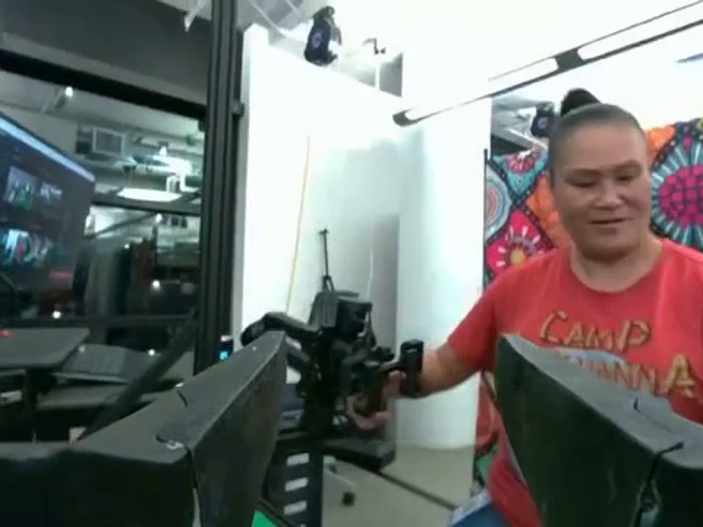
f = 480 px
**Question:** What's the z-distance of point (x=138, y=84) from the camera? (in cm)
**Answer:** Its depth is about 152.8 centimetres.

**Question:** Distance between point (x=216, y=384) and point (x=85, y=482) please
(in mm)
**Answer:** About 39 millimetres, straight-line.

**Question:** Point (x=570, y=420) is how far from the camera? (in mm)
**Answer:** Approximately 72 millimetres.

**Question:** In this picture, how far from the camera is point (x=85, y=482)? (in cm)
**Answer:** Depth: 3.8 centimetres.

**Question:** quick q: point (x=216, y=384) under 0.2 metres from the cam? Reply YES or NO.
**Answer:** YES

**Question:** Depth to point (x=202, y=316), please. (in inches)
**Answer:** The camera is 31.0 inches from point (x=202, y=316).

